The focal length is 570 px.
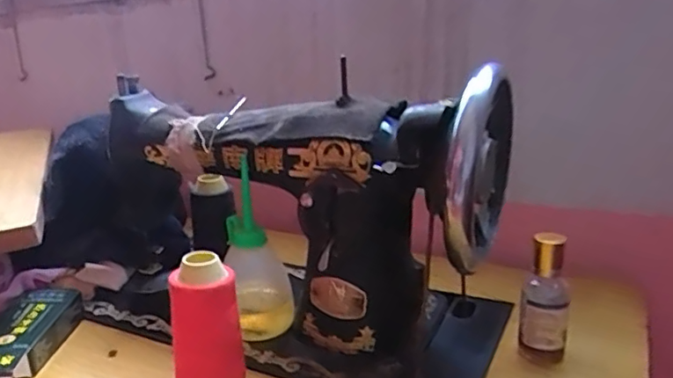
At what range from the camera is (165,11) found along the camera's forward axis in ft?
2.272

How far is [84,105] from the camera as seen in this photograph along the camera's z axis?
0.793m

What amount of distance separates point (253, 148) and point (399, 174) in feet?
0.372

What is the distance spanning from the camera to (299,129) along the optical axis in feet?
1.393

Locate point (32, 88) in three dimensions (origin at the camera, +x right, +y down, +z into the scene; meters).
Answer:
(-0.461, -0.153, 0.821)

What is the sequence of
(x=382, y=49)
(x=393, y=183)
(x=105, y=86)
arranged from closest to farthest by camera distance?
(x=393, y=183) < (x=382, y=49) < (x=105, y=86)

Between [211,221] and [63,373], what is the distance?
8.04 inches

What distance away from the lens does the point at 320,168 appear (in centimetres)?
41.3

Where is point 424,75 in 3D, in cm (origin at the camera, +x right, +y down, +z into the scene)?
(8.8, -11.7, 61.7)

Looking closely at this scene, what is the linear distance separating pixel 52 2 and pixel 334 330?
62.8 cm

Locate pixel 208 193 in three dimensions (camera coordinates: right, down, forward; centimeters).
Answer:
(-12.8, 0.5, 55.3)

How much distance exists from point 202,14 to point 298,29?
11.4cm

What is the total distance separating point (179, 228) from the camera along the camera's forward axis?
608 mm

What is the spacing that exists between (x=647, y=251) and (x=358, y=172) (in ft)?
1.267

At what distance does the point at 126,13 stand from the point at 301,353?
0.511 m

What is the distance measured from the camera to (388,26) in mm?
610

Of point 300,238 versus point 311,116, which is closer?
point 311,116

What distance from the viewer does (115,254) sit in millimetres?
569

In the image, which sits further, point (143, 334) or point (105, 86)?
point (105, 86)

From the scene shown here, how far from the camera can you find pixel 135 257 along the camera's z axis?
1.845 ft

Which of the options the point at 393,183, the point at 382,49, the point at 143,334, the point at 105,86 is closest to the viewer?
the point at 393,183

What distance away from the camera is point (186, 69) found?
27.76 inches
